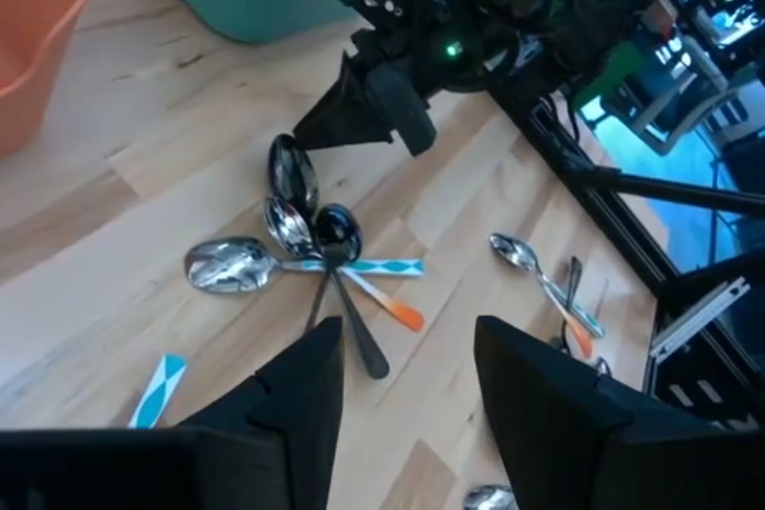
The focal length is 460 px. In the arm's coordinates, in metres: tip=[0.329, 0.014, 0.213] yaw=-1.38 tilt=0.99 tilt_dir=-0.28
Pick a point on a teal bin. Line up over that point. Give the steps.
Teal bin: pixel (254, 19)
Going straight down, the gripper lands at: (174, 436)
Gap right in the picture ≈ -0.009 m (as if seen from straight overhead; perspective puts the point's pixel right of the landing spot)
Gap up in the picture ≈ 0.315 m
Picture right, in the arm's axes = (cos(yaw), sin(yaw)) = (cos(-1.38), sin(-1.38)) = (0.190, -0.982)
Picture up, in the arm's axes = (-sin(yaw), cos(yaw)) = (0.982, 0.190)
Move = gap right × picture right + gap up × picture up = -0.009 × (0.190, -0.982) + 0.315 × (0.982, 0.190) = (0.308, 0.069) m
New position = tip + move = (0.329, 0.014) + (0.308, 0.069) = (0.637, 0.083) m
Distance to move = √(0.308² + 0.069²) = 0.316 m
Lined up already (within 0.02 m)? 0.316 ≥ 0.02, so no
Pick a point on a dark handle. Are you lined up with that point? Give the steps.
Dark handle: pixel (371, 353)
Going straight down, the gripper lands at: (174, 436)
Gap right in the picture ≈ 0.130 m
Gap up in the picture ≈ 0.069 m
Picture right, in the arm's axes = (cos(yaw), sin(yaw)) = (cos(-1.38), sin(-1.38)) = (0.190, -0.982)
Picture up, in the arm's axes = (-sin(yaw), cos(yaw)) = (0.982, 0.190)
Move = gap right × picture right + gap up × picture up = 0.130 × (0.190, -0.982) + 0.069 × (0.982, 0.190) = (0.092, -0.115) m
New position = tip + move = (0.329, 0.014) + (0.092, -0.115) = (0.421, -0.101) m
Distance to move = √(0.092² + (-0.115)²) = 0.147 m
Lined up (within 0.02 m)? 0.147 ≥ 0.02, so no
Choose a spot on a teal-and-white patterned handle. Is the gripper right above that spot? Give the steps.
Teal-and-white patterned handle: pixel (407, 267)
Going straight down, the gripper lands at: (174, 436)
Gap right in the picture ≈ 0.166 m
Gap up in the picture ≈ 0.150 m
Picture right, in the arm's axes = (cos(yaw), sin(yaw)) = (cos(-1.38), sin(-1.38)) = (0.190, -0.982)
Picture up, in the arm's axes = (-sin(yaw), cos(yaw)) = (0.982, 0.190)
Move = gap right × picture right + gap up × picture up = 0.166 × (0.190, -0.982) + 0.150 × (0.982, 0.190) = (0.179, -0.135) m
New position = tip + move = (0.329, 0.014) + (0.179, -0.135) = (0.508, -0.121) m
Distance to move = √(0.179² + (-0.135)²) = 0.224 m
Lined up (within 0.02 m)? 0.224 ≥ 0.02, so no
